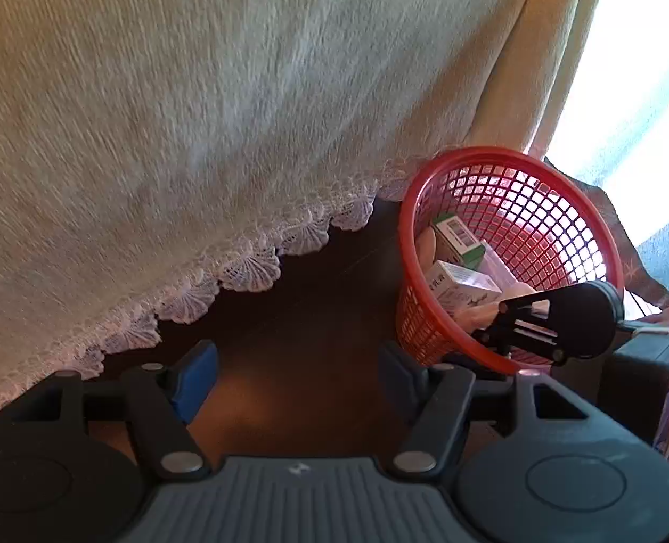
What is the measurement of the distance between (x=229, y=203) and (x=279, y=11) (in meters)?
0.113

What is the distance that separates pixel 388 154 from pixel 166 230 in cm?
17.4

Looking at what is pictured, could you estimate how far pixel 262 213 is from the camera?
0.814 feet

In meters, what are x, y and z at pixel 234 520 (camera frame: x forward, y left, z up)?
(0.046, 0.013, -0.035)

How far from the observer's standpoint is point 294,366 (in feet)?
1.019

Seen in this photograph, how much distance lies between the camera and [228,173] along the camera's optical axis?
201 mm

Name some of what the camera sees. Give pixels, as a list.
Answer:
- barcode [459,236]

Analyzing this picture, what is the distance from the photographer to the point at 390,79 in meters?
0.226

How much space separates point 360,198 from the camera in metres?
0.313

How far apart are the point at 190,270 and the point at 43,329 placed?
0.100 metres

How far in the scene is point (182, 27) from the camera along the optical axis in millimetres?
122

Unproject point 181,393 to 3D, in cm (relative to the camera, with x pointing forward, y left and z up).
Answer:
(9.1, 3.7, -3.1)

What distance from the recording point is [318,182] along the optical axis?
0.260m

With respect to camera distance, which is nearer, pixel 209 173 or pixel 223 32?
pixel 223 32

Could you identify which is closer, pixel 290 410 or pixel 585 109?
pixel 290 410

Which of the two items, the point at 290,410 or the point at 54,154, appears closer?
the point at 54,154

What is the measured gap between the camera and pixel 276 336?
31.7cm

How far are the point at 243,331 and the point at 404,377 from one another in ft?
0.754
